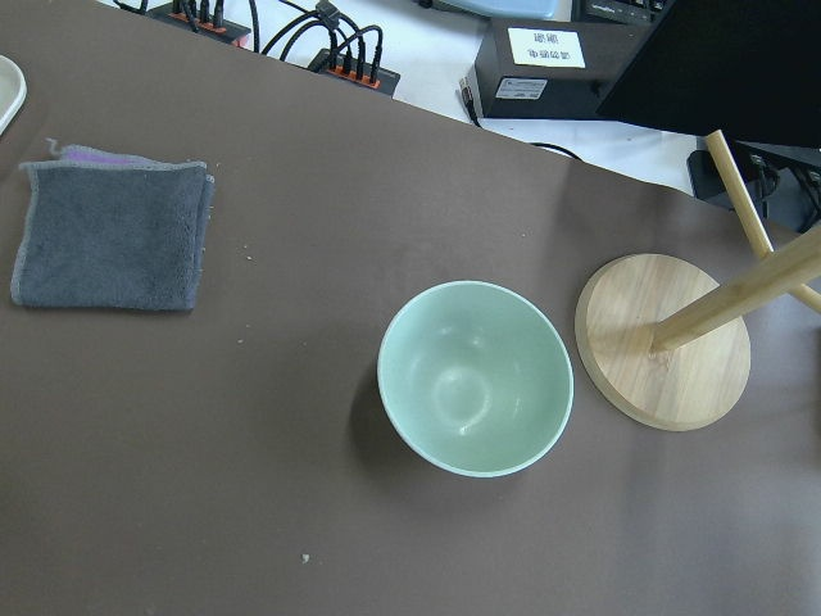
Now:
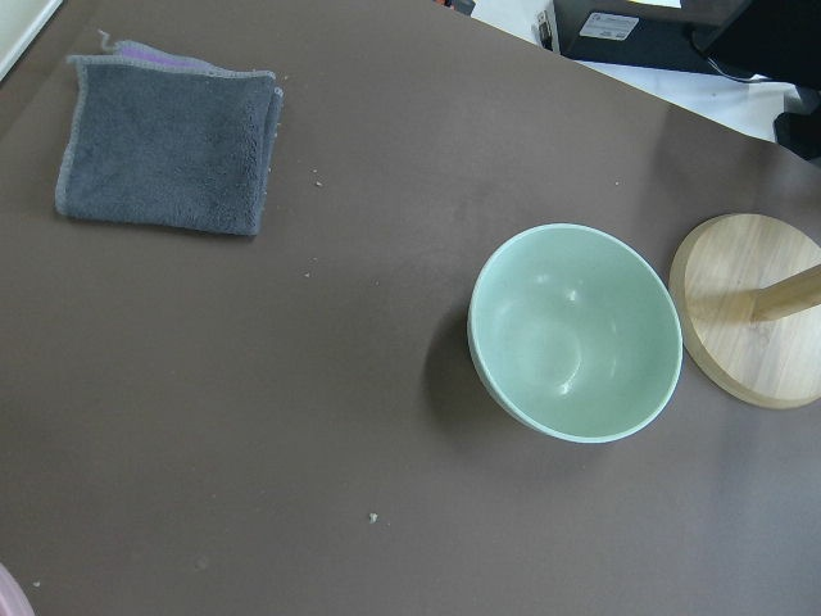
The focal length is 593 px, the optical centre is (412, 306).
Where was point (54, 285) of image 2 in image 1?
[12, 368]
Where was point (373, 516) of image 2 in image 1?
[306, 557]
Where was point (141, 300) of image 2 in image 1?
[90, 376]
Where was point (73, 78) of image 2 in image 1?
[26, 182]
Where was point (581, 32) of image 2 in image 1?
[497, 95]
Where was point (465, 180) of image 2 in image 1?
[383, 244]
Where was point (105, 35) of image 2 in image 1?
[53, 142]
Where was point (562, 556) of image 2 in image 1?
[482, 582]
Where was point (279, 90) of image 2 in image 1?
[210, 177]
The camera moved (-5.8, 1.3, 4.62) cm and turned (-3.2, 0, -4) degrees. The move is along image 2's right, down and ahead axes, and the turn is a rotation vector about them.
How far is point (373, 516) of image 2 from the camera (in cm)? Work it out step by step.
In image 1: (306, 557)
Lens distortion: small
Without the rotation = (306, 557) rotated by (3.2, 0, 4) degrees = (293, 511)
Disparity in x = 293 - 373 = -80 px
Pixels from centre = 293 - 412 = -119 px
Depth = (focal length × move right - pixels from centre × move ahead) / disparity = (593 × (-5.8) - (-119) × 4.62) / (-80) = (-3439.4 - (-549.78)) / (-80) = -2889.62 / (-80) = 36.1 cm
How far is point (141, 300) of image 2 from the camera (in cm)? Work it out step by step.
In image 1: (90, 376)
Lens distortion: small
Without the rotation = (90, 376) rotated by (3.2, 0, 4) degrees = (88, 320)
Disparity in x = 88 - 141 = -53 px
Pixels from centre = 88 - 412 = -324 px
Depth = (focal length × move right - pixels from centre × move ahead) / disparity = (593 × (-5.8) - (-324) × 4.62) / (-53) = (-3439.4 - (-1496.88)) / (-53) = -1942.52 / (-53) = 36.7 cm
